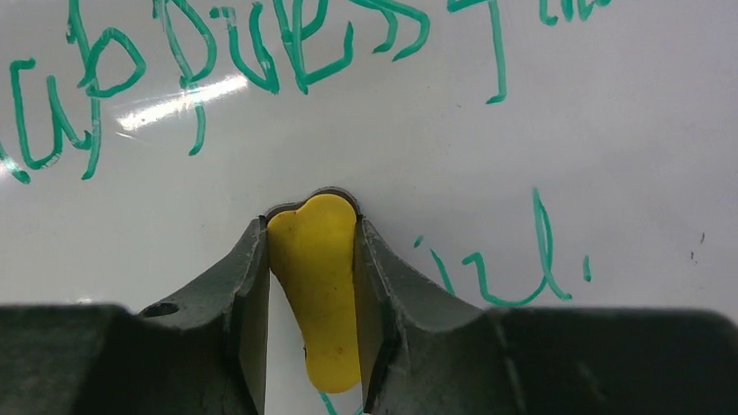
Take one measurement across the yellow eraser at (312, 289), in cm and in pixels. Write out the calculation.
Physical span: about 6.2 cm
Endpoints: (310, 198), (315, 387)
Span in the image = sqrt((315 - 310)^2 + (387 - 198)^2) = 189 px
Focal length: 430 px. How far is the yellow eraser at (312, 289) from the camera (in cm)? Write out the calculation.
Distance = focal length * physical span / span in the image = 430 * 6.2 / 189 = 14.1 cm
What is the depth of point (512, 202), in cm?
15.9
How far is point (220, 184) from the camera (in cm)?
15.1
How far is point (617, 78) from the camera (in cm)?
15.3
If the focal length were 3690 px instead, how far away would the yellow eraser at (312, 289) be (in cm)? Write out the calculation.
Distance = focal length * physical span / span in the image = 3690 * 6.2 / 189 = 121.0 cm
